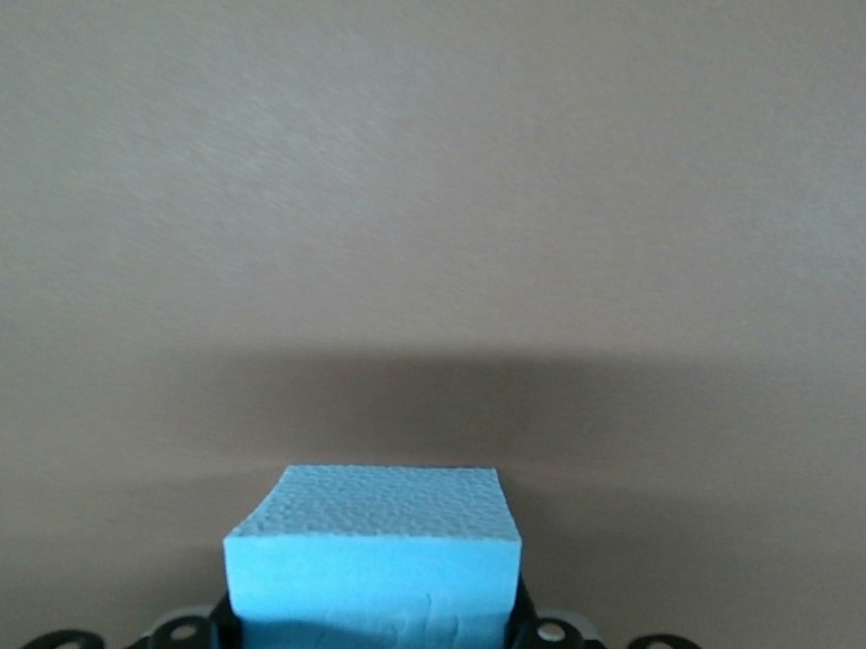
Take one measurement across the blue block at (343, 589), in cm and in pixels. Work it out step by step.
Actual size: about 5.7 cm
Edges: (230, 589), (515, 589)
Apparent size = 515 - 230 = 285 px
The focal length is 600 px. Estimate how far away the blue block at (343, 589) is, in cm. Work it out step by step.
Distance = focal length * actual size / apparent size = 600 * 5.7 / 285 = 12.0 cm
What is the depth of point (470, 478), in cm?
16.3
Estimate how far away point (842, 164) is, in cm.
16.3
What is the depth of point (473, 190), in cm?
15.9
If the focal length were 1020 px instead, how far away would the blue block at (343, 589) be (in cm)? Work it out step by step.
Distance = focal length * actual size / apparent size = 1020 * 5.7 / 285 = 20.4 cm
